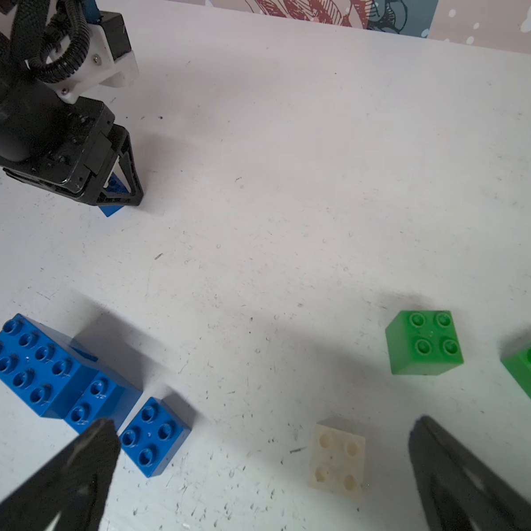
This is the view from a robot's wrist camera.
How broad is the white brick?
about 3 centimeters
Calculate the distance from the loose blue cube located at [154, 434] to the stepped blue block located at [35, 363].
about 8 centimeters
Would a 8 centimeters slot accommodate the loose blue cube widthwise? Answer yes or no.
yes
Can you tell how far the white brick is from the camera?
about 18 centimeters
